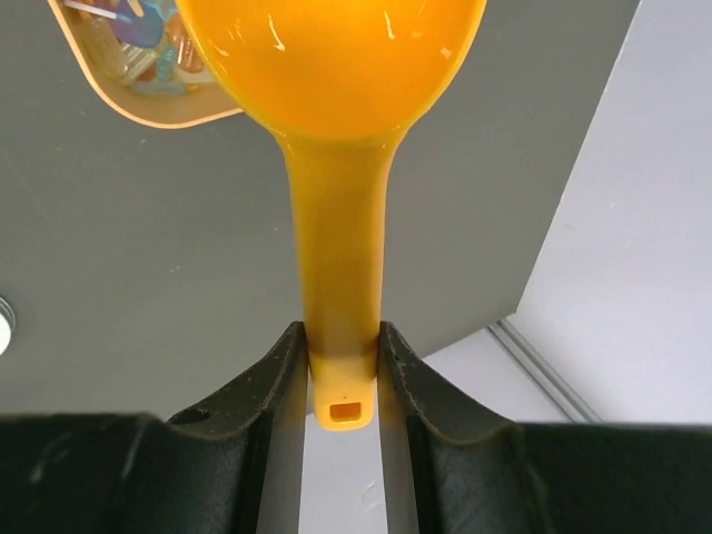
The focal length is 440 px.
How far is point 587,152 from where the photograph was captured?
50.3cm

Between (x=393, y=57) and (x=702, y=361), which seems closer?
(x=393, y=57)

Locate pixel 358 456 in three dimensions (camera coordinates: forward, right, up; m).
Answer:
(0.624, 0.004, -0.267)

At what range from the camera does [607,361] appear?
0.592 meters

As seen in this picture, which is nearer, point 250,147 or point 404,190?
point 250,147

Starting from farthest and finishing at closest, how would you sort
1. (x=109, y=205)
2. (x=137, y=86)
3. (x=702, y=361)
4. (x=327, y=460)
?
(x=327, y=460) > (x=702, y=361) > (x=109, y=205) > (x=137, y=86)

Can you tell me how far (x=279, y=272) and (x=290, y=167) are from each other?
318 mm

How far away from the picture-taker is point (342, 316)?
4.68 inches

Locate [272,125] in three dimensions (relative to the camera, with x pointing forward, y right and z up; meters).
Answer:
(0.086, -0.017, 0.029)

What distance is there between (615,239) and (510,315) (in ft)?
0.838

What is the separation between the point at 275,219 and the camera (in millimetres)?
363

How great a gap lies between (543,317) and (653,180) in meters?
0.286

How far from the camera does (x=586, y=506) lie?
3.0 centimetres

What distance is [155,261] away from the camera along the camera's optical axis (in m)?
0.335

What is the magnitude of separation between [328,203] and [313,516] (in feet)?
1.932

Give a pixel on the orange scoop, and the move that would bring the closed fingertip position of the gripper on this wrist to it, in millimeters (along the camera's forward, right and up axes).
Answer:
(333, 68), offset (-68, -1, 58)

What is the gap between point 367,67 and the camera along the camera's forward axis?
8.1 cm

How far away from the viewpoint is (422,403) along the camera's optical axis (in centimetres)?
8.1
